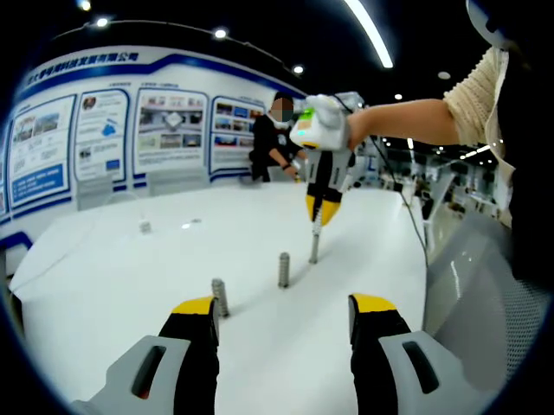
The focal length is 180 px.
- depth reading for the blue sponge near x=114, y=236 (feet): no blue sponge in view
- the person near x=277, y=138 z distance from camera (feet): 4.9
